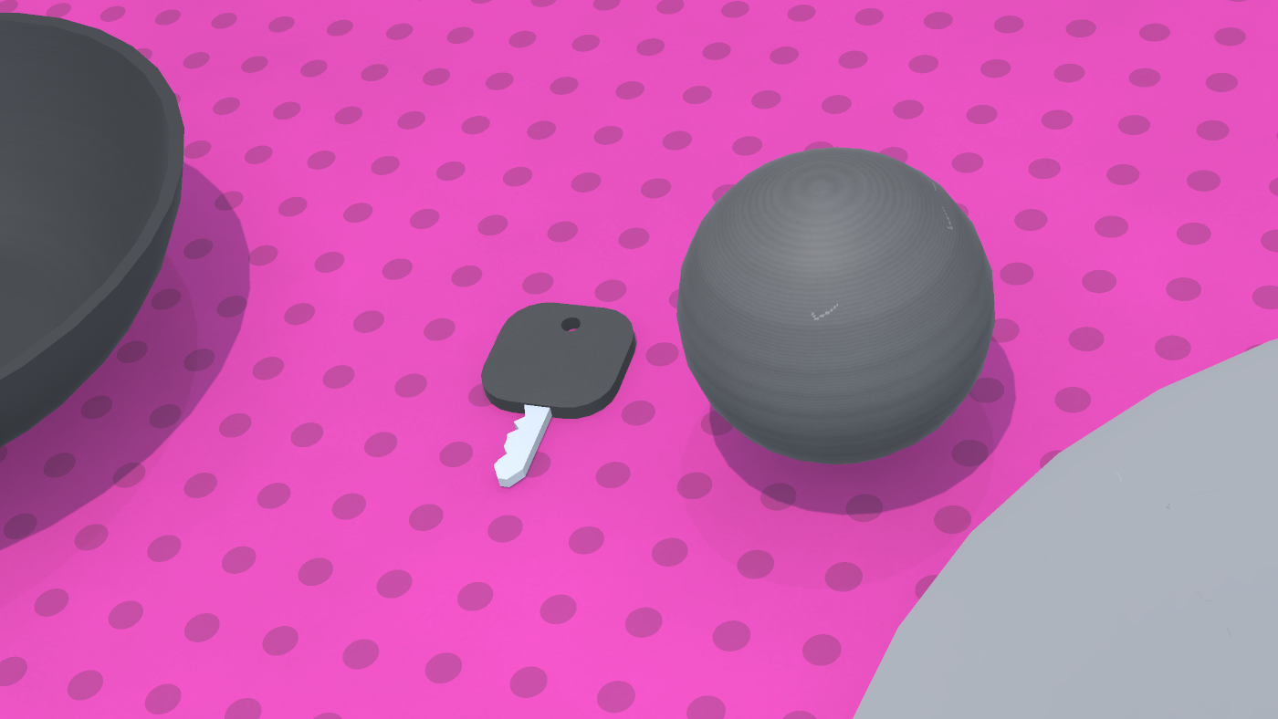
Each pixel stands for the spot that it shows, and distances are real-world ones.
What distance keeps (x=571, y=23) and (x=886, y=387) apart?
0.179 meters

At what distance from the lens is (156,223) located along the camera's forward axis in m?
0.399

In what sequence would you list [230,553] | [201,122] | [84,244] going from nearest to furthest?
[230,553], [84,244], [201,122]

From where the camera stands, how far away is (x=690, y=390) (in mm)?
404

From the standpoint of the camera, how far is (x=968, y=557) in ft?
1.105

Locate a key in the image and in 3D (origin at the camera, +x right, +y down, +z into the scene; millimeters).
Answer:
(553, 372), at (-17, 3, 409)

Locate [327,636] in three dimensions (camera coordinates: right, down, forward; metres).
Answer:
(-0.056, 0.050, 0.375)

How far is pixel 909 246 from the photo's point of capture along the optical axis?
34.8cm

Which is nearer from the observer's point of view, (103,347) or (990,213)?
(103,347)

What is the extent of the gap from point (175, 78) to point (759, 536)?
0.697ft

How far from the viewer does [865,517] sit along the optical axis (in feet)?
1.229

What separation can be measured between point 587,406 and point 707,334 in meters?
0.050

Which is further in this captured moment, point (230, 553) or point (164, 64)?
point (164, 64)

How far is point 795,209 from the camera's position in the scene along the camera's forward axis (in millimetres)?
351

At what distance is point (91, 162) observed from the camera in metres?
0.457

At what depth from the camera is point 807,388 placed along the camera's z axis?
13.77 inches

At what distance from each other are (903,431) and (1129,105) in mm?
123

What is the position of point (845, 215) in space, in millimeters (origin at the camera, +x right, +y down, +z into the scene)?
(35, -24, 349)
